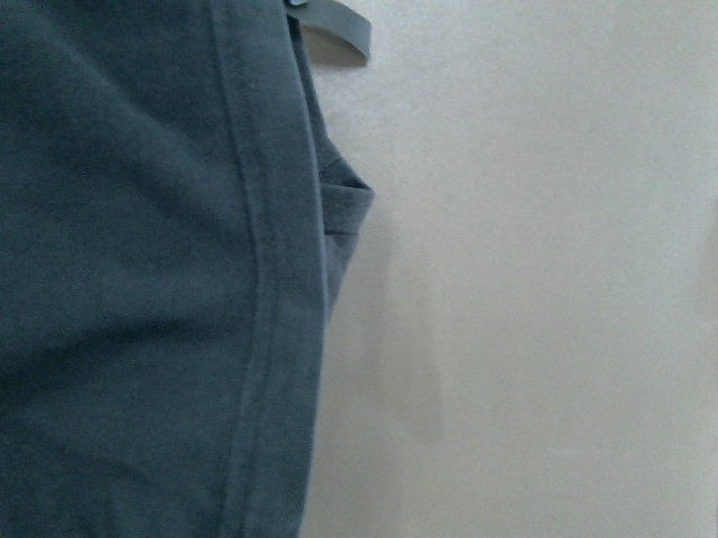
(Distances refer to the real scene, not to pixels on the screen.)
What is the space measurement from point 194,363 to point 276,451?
3.6 centimetres

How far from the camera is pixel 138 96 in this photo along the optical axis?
0.153 m

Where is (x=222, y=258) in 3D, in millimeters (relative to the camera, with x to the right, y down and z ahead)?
(-42, -3, 157)

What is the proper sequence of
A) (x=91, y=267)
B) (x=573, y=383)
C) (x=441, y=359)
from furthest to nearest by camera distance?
1. (x=573, y=383)
2. (x=441, y=359)
3. (x=91, y=267)

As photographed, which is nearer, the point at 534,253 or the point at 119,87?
the point at 119,87

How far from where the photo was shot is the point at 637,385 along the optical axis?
0.727ft

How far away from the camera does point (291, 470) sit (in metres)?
0.156

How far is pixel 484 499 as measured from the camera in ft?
0.625

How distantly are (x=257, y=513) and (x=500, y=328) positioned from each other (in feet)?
0.356

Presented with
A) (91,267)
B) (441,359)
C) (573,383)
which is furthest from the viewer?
(573,383)

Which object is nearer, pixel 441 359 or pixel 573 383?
pixel 441 359

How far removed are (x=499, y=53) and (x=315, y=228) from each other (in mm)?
117

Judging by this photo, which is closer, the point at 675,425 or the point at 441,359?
the point at 441,359

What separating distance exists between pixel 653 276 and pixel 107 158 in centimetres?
22.2

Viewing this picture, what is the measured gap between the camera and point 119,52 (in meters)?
0.152

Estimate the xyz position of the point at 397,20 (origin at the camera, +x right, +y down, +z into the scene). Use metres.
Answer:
(0.014, -0.094, 0.198)

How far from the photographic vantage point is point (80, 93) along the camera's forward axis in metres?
0.145

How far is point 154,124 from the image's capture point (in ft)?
0.498

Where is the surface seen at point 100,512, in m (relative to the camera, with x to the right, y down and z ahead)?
(-0.072, 0.068, 0.142)

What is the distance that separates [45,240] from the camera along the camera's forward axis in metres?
0.144

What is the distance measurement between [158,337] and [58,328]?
0.025 m

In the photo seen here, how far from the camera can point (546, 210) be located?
0.214 metres
